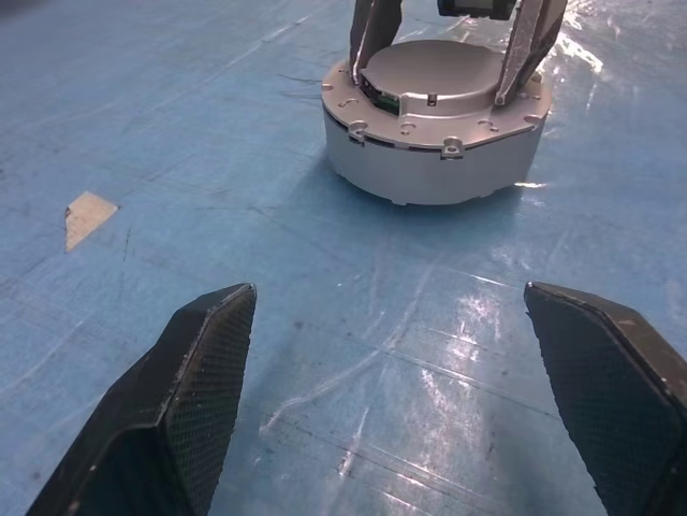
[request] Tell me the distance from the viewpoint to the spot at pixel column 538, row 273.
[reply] About 15.5 centimetres.
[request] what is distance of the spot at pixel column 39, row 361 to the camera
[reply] About 14.4 centimetres.
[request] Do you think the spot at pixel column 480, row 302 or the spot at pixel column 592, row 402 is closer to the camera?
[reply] The spot at pixel column 592, row 402.
